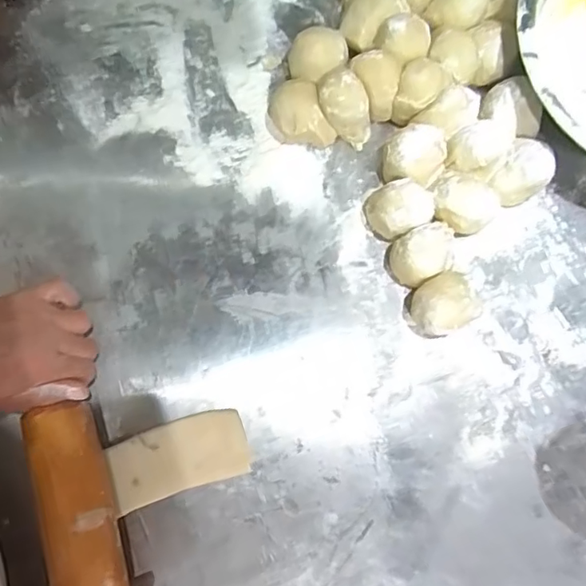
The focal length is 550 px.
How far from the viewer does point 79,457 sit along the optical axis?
1.391 ft

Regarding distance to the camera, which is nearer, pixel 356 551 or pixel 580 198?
pixel 356 551

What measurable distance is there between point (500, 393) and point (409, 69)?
0.992 ft

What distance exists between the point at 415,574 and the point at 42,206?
468 millimetres

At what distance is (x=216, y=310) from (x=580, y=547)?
376 millimetres

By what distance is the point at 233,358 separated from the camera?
49.1 cm

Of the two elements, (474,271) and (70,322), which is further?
(474,271)

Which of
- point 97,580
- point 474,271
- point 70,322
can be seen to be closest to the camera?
point 97,580

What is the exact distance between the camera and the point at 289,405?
0.49 m

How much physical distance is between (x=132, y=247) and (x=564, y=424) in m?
0.42

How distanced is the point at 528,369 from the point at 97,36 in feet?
1.73

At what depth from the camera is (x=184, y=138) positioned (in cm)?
52.6

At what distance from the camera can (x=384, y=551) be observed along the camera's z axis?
18.24 inches

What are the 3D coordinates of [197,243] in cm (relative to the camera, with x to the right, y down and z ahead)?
(-8.9, -4.6, 50.9)

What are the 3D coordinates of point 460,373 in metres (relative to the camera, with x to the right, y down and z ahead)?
(0.151, 0.072, 0.492)

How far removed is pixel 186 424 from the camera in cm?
46.9

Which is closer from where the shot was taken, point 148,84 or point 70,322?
point 70,322

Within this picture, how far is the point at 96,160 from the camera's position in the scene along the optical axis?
525 millimetres

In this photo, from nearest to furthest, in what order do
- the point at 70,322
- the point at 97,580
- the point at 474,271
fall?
the point at 97,580 < the point at 70,322 < the point at 474,271

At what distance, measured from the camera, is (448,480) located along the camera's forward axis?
1.557 ft

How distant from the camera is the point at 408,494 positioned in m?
0.47

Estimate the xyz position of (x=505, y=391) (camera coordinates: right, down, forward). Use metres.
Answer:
(0.191, 0.089, 0.491)

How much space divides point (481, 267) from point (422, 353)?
98 mm
